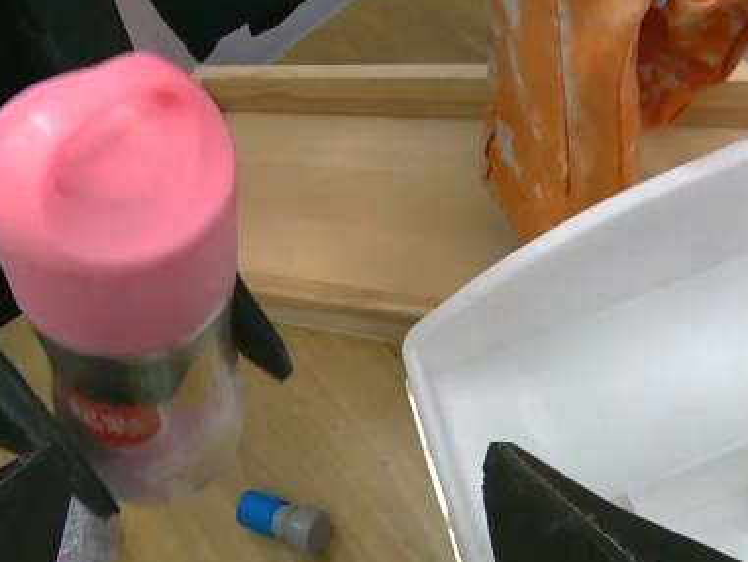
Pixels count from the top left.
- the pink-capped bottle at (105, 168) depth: 12 cm.
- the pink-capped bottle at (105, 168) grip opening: 4 cm.
